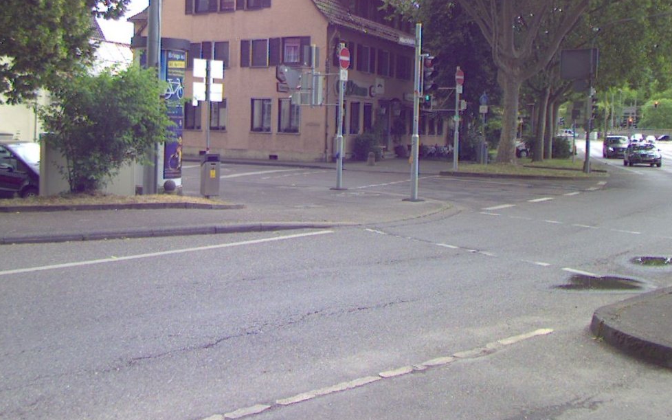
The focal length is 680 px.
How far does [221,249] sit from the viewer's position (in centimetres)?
840

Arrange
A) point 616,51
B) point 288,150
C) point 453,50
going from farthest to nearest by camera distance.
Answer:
point 616,51, point 453,50, point 288,150

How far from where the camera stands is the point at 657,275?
825 cm

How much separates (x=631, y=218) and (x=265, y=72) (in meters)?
23.1

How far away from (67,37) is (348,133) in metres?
24.5

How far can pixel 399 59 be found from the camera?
41.2 meters

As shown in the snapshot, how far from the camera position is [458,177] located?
2393 cm

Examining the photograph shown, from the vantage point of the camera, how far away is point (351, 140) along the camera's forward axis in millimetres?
35515

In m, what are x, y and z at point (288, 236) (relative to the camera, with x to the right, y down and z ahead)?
(-0.70, 0.35, 9.81)

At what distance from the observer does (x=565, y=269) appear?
8354 mm

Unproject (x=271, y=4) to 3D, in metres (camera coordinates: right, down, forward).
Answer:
(-3.18, -9.81, 32.79)

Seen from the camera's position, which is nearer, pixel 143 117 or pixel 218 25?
pixel 143 117

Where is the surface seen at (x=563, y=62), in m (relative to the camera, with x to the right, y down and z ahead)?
(9.96, -6.30, 30.91)

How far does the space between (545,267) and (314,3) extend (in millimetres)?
25711

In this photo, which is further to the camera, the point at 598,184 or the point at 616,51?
the point at 616,51

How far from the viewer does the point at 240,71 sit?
34.1 metres

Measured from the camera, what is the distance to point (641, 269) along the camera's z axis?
8.64 m

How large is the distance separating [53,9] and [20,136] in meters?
16.3

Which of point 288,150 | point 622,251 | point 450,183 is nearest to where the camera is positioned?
point 622,251

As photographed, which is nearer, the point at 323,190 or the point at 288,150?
the point at 323,190

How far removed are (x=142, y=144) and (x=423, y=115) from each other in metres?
34.4

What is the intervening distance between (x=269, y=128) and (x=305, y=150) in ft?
7.79

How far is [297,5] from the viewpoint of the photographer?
32.2m
